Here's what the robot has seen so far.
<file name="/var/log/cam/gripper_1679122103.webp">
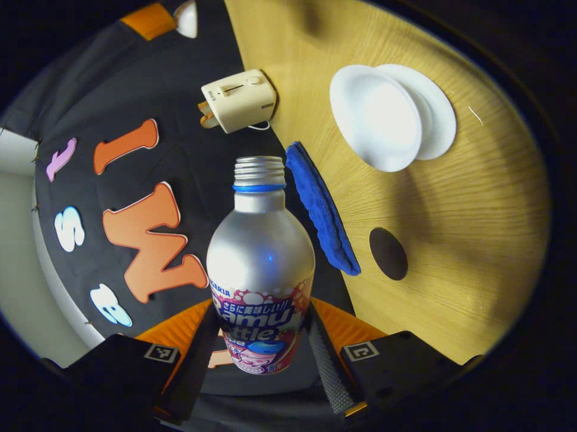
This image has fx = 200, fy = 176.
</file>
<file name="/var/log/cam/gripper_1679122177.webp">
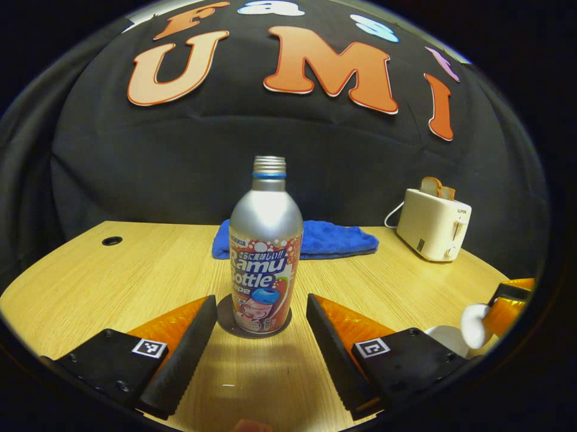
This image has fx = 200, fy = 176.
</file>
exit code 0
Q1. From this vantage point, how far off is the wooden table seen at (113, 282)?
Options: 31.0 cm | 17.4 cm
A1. 17.4 cm

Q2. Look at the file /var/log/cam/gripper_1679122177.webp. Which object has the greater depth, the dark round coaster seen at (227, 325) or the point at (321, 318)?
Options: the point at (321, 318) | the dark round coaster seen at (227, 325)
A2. the dark round coaster seen at (227, 325)

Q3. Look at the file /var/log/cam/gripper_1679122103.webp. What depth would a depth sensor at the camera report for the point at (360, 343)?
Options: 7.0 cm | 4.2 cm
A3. 7.0 cm

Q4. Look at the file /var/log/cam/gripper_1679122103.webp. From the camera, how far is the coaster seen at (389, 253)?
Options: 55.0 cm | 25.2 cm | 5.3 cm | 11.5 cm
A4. 25.2 cm

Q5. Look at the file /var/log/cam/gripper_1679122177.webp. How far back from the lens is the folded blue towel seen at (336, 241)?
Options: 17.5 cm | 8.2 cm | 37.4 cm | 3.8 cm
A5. 37.4 cm

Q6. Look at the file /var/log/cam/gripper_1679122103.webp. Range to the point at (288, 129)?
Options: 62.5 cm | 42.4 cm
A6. 42.4 cm

